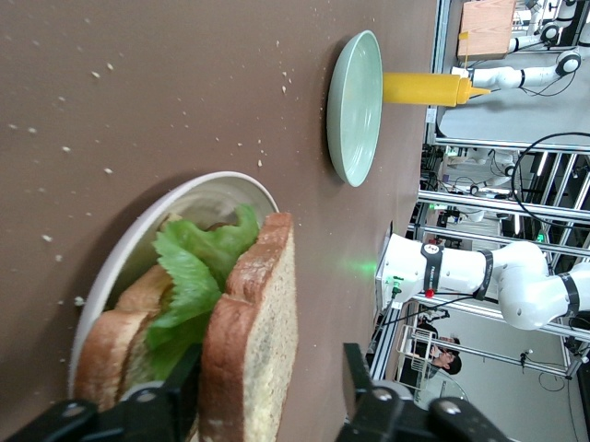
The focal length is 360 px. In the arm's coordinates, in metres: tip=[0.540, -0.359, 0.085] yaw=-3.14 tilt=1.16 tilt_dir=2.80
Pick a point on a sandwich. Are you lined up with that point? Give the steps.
Sandwich: pixel (244, 269)
Where the gripper would land if lowered straight down: (268, 357)
Gap right in the picture ~ 0.008 m (measured in the arm's xy plane; from this camera angle, the point appears left of the landing spot)
Gap up in the picture ~ 0.040 m
Picture right, in the arm's axes = (cos(yaw), sin(yaw)) = (cos(-3.14), sin(-3.14)) = (-1.000, -0.002)
Picture up, in the arm's axes = (-sin(yaw), cos(yaw)) = (0.002, -1.000)
Move = gap right * picture right + gap up * picture up = 0.008 * (-1.000, -0.002) + 0.040 * (0.002, -1.000) = (-0.008, -0.040) m
Goal = tip + move = (0.540, -0.359) + (-0.008, -0.040) = (0.532, -0.399) m
Length of the move = sqrt((-0.008)**2 + (-0.040)**2) = 0.041 m
Lined up (within 0.02 m)? 0.041 >= 0.02, so no
